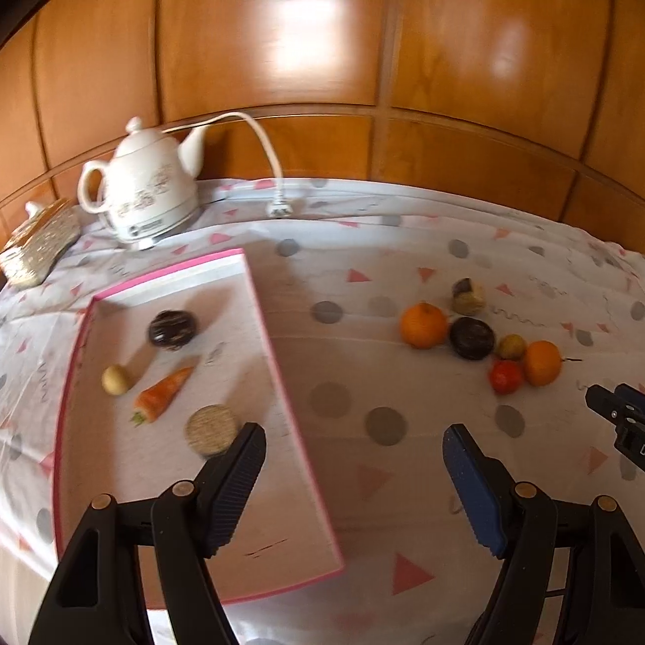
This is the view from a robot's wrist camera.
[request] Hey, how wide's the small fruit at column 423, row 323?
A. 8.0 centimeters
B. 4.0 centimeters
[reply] B. 4.0 centimeters
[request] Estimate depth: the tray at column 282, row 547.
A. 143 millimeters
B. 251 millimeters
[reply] A. 143 millimeters
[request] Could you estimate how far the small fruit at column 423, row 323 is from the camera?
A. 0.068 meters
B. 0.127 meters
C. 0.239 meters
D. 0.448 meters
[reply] C. 0.239 meters
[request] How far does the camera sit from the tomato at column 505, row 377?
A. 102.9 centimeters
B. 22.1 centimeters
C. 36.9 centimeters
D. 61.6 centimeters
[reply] B. 22.1 centimeters
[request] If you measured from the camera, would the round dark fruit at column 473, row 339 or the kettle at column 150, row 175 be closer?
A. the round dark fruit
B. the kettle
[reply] A. the round dark fruit
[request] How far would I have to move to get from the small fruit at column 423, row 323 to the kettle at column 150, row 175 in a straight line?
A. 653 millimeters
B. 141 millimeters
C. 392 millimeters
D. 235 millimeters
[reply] C. 392 millimeters
